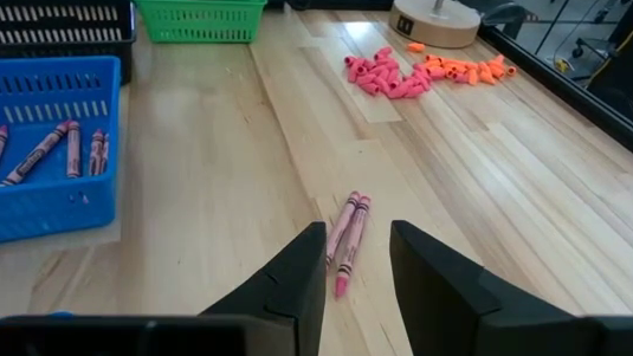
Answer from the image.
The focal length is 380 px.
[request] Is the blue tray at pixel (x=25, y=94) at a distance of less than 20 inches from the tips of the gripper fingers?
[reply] Yes
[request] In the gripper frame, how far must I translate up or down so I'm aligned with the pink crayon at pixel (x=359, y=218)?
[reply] Down 3.4 inches
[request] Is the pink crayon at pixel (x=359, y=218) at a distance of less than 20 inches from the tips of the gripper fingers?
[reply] Yes
